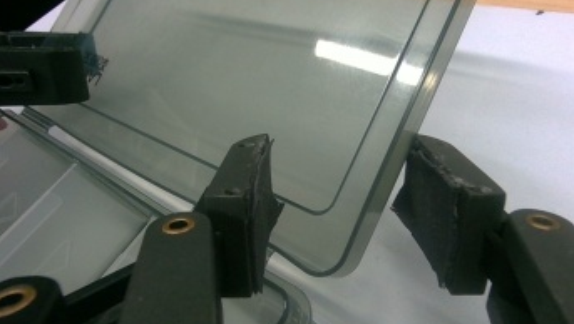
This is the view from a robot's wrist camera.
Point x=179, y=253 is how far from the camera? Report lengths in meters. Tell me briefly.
Point x=179, y=253 is at a depth of 0.066 m.

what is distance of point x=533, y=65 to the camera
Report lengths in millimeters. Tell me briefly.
In this image, the depth of point x=533, y=65 is roughly 141 mm.

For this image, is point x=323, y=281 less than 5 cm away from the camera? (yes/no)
No.

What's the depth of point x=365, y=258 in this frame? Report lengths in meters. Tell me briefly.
Seen from the camera, point x=365, y=258 lies at a depth of 0.120 m.

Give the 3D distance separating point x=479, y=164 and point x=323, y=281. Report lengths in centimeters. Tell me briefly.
In the real scene, point x=479, y=164 and point x=323, y=281 are separated by 6.8 cm, point to point.

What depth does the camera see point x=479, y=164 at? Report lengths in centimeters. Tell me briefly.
In camera coordinates, point x=479, y=164 has a depth of 12.4 cm.

